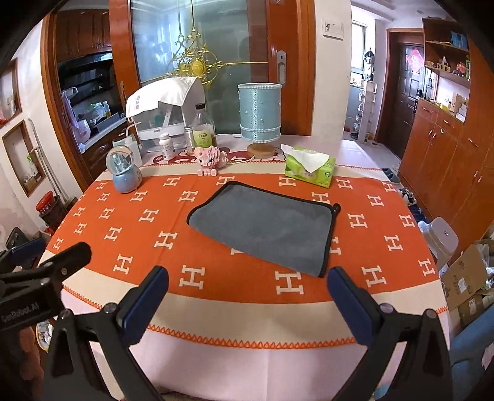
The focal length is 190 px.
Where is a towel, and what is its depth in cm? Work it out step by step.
Position in the image: (265, 225)
Edge pixels: (192, 209), (331, 241)
Span in the image = sqrt((331 - 192)^2 + (241 - 209)^2) = 143 px
Physical span ≈ 30.1 cm
Distance from the camera = focal length * physical span / span in the image = 190 * 30.1 / 143 = 40.0 cm
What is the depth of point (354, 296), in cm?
7.7
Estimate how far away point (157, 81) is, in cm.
56.1
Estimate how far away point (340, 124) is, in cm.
72.7
